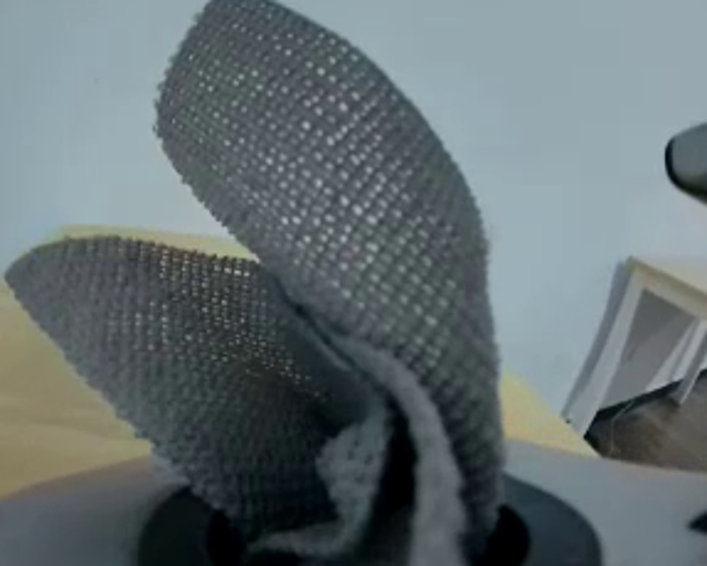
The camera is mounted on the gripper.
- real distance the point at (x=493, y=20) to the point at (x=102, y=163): 755 mm
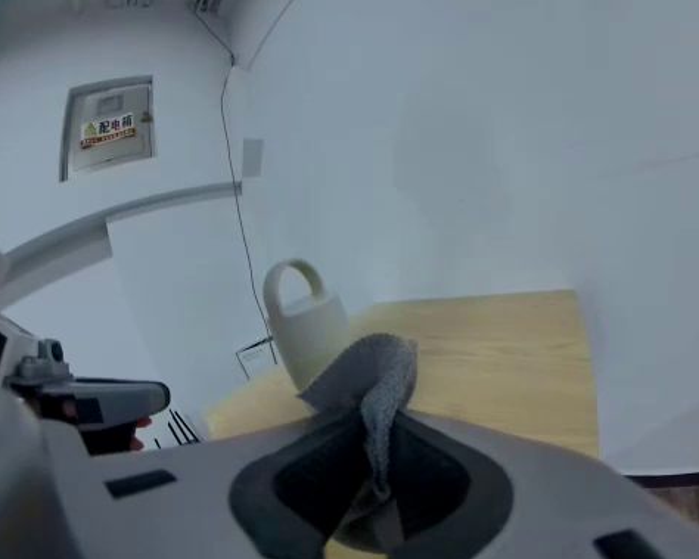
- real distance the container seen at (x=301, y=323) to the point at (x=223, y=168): 1213 mm
